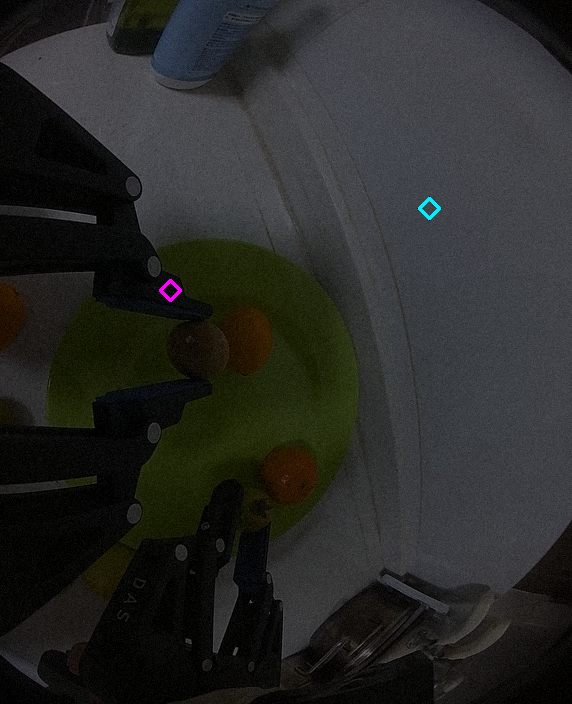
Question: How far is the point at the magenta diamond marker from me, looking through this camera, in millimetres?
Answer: 87 millimetres.

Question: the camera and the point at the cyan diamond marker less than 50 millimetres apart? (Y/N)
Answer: N.

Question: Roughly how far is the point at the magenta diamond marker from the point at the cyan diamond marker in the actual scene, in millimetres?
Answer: 150 millimetres.

